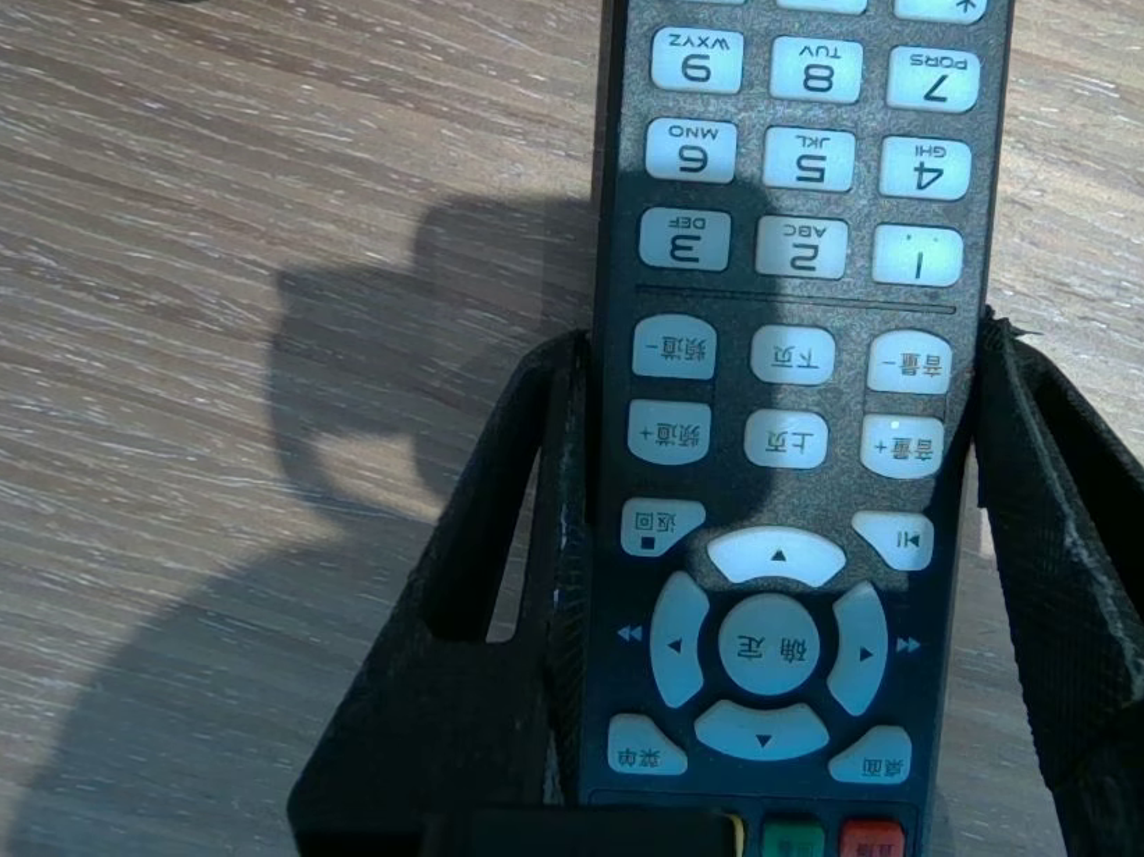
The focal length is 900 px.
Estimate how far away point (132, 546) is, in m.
0.131
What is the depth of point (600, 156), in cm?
12.8
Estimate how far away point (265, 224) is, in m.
0.128
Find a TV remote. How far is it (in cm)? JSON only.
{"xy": [807, 135], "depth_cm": 10.8}
